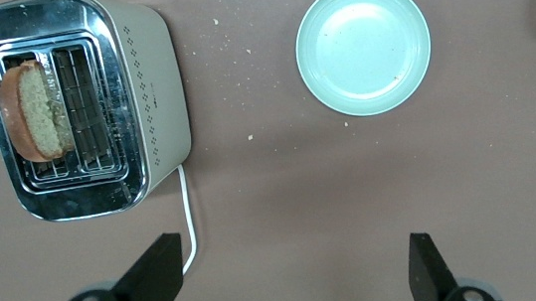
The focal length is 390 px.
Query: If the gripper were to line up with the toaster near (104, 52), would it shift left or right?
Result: The toaster near (104, 52)? left.
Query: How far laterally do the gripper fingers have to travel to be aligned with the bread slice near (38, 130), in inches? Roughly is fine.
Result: It's 11 inches left.
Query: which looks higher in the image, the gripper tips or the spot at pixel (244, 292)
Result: The gripper tips are higher in the image.
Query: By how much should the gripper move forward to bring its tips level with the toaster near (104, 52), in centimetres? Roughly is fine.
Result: Estimated 25 centimetres.
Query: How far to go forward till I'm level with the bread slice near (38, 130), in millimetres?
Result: 226 millimetres or so.
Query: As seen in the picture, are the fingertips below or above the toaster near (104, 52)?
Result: The fingertips appear below the toaster near (104, 52) in the picture.
